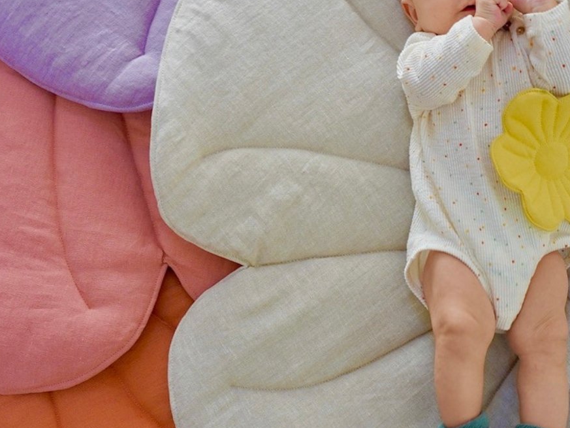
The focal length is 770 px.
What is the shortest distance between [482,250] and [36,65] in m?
0.76

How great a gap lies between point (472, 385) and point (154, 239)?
531mm

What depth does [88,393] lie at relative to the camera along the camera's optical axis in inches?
45.0

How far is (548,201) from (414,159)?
0.20 meters

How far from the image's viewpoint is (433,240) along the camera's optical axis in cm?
106

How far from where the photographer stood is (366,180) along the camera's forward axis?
1.15 meters

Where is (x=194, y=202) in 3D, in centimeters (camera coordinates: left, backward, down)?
(13, -112, -2)

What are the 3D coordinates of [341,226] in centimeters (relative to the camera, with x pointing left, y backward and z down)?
(-8, -113, 2)

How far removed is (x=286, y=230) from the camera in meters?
1.12

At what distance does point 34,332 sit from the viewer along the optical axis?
111 centimetres

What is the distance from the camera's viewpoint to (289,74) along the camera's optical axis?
3.84ft

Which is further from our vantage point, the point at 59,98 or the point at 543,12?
the point at 59,98

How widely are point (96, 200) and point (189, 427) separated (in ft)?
1.26

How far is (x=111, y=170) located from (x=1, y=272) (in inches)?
9.3

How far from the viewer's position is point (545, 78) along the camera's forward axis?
110 centimetres

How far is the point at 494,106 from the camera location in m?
1.12

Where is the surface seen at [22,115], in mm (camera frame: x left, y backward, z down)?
(433, -1267, -163)

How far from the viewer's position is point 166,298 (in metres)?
1.22

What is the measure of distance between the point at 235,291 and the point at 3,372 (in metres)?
0.35

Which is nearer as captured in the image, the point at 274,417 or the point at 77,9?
the point at 274,417
